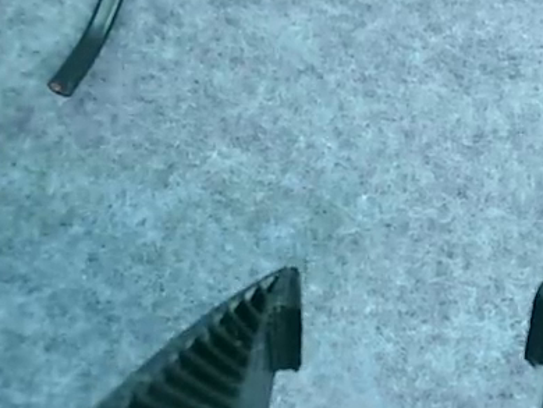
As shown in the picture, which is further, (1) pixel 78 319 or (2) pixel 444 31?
(2) pixel 444 31

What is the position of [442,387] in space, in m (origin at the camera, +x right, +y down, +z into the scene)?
(0.043, 0.047, 0.158)

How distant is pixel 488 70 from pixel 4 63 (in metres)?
0.13

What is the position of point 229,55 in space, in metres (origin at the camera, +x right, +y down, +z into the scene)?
(-0.011, -0.040, 0.170)

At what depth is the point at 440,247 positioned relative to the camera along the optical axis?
0.17 metres

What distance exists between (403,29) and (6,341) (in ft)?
0.42

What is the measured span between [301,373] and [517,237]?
7.1 centimetres

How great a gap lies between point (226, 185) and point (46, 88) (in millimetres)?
49

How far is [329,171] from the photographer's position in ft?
0.55

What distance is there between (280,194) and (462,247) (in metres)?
0.05

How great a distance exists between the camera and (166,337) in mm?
153

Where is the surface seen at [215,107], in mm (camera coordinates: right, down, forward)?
(-15, -25, 166)

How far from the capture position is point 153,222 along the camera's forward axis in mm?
158

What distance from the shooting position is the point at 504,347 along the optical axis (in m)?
0.16

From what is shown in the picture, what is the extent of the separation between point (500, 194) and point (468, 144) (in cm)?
1.7

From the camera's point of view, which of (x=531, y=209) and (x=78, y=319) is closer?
(x=78, y=319)

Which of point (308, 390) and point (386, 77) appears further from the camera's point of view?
point (386, 77)

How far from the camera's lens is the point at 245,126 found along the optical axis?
16.6 centimetres

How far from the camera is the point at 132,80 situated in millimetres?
165

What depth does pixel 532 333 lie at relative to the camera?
0.11 metres

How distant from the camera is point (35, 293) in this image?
5.95 inches
